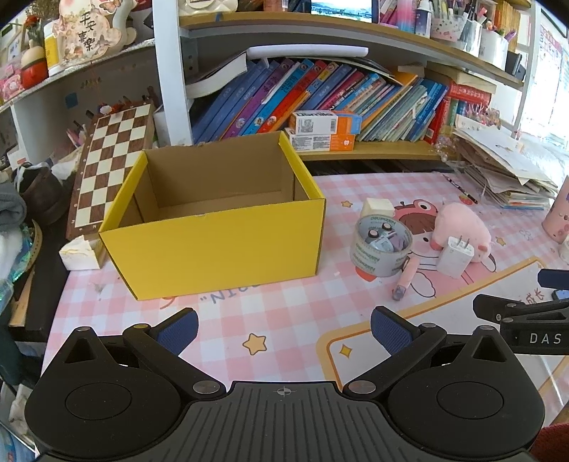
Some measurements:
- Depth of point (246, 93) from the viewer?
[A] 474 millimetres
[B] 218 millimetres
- A
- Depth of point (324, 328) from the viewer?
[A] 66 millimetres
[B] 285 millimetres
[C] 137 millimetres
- B
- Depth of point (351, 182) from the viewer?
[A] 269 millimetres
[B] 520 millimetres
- B
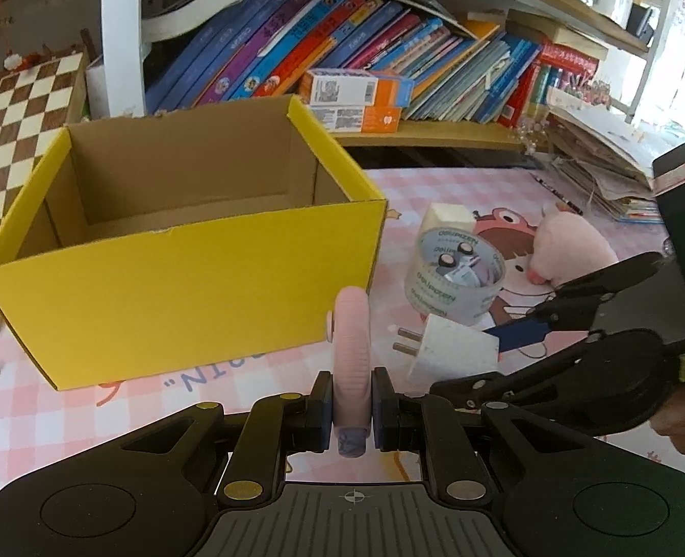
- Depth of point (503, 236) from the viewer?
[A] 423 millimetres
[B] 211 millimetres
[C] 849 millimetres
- A
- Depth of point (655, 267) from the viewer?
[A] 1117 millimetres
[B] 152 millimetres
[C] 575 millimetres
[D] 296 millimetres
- B
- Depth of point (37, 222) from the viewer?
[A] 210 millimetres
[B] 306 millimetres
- A
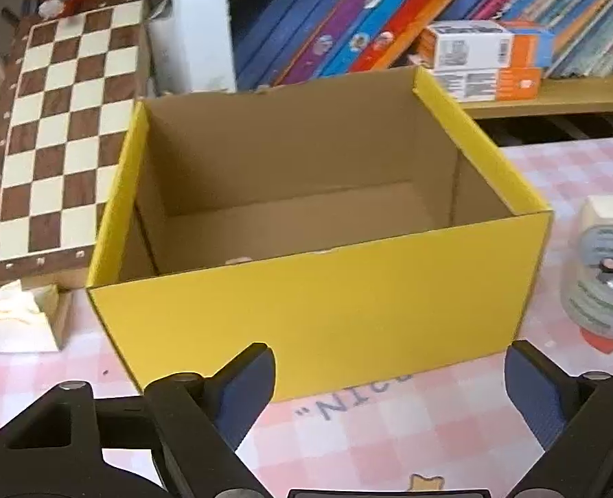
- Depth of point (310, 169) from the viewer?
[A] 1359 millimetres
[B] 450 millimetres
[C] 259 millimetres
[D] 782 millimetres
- B
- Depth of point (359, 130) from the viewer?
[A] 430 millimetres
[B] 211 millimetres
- A
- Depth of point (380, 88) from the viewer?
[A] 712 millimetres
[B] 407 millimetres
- B
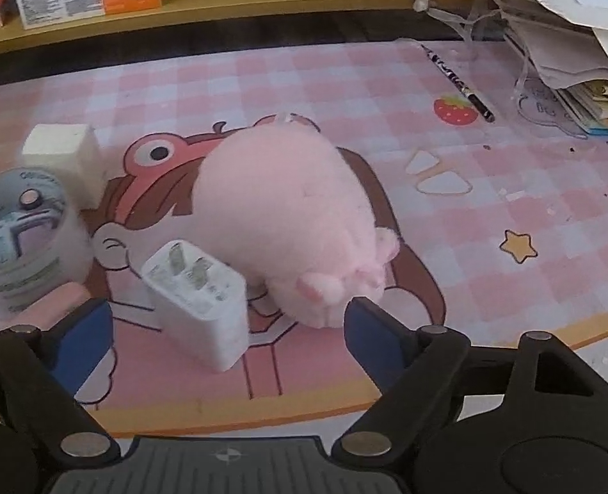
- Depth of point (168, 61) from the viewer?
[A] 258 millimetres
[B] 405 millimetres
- B
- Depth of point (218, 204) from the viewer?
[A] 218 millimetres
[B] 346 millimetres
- A
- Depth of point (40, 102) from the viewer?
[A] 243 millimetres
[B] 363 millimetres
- B
